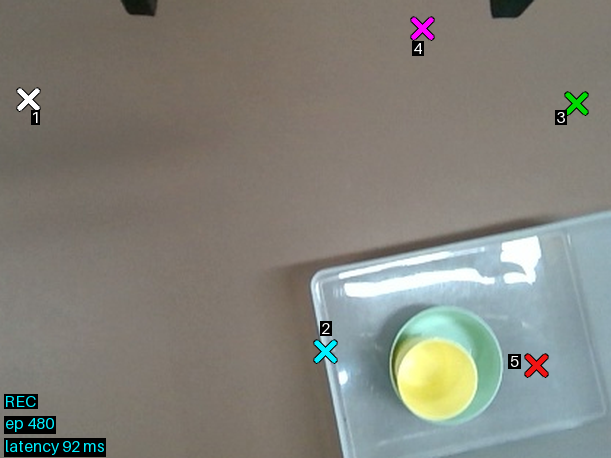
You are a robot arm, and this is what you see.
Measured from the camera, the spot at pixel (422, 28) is 65.7 centimetres away.
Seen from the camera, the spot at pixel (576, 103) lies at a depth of 66.4 centimetres.
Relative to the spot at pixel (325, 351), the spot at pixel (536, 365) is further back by 10.1 centimetres.
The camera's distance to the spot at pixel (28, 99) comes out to 62.7 centimetres.
